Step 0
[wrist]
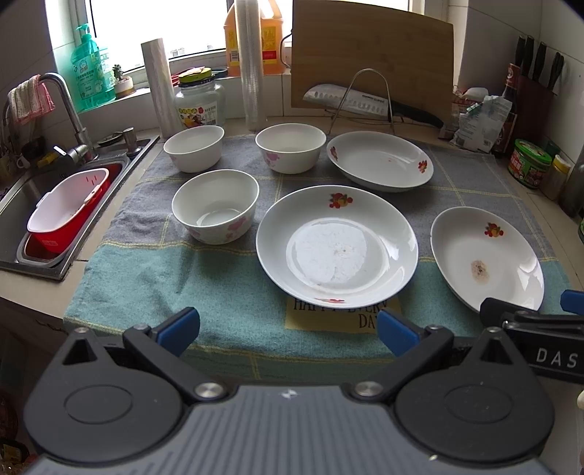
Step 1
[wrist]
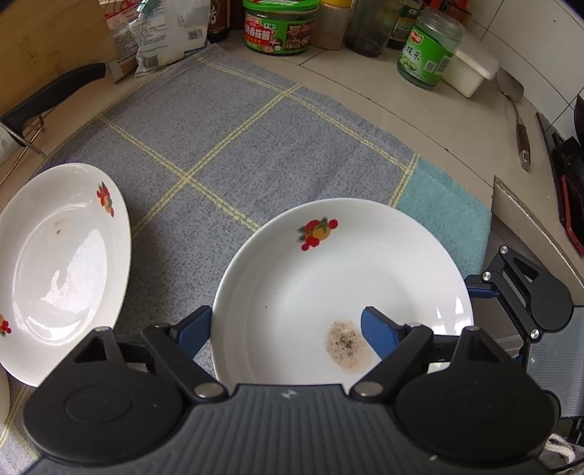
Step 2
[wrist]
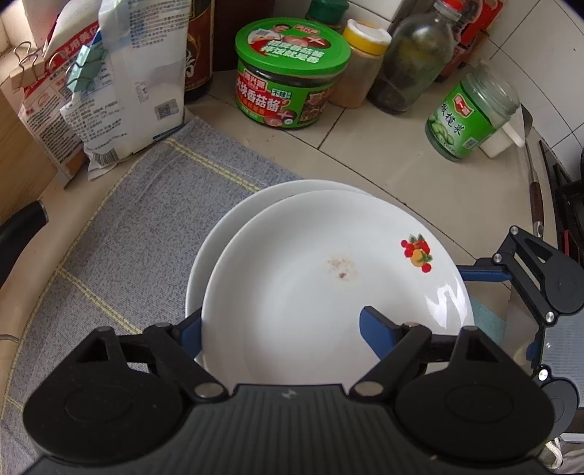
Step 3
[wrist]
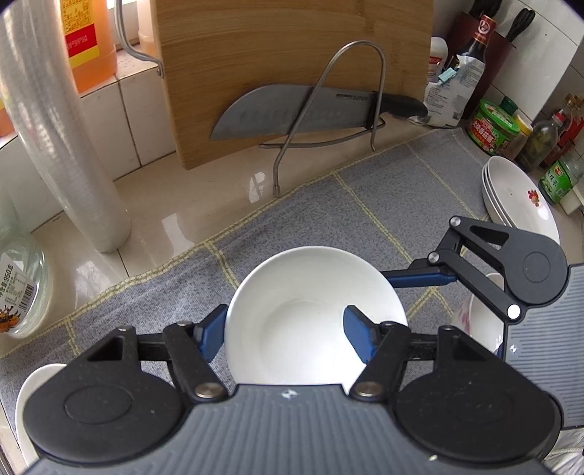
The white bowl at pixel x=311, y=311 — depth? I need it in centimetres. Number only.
17.4
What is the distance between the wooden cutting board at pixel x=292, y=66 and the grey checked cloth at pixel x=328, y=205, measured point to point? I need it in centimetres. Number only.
13.7
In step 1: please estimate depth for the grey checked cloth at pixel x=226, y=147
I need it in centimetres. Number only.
23.1
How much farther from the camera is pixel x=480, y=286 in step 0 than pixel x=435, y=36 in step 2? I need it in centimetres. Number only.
8.6
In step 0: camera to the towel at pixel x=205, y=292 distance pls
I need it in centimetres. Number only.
28.0
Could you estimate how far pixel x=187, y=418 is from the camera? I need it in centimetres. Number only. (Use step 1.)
4.9
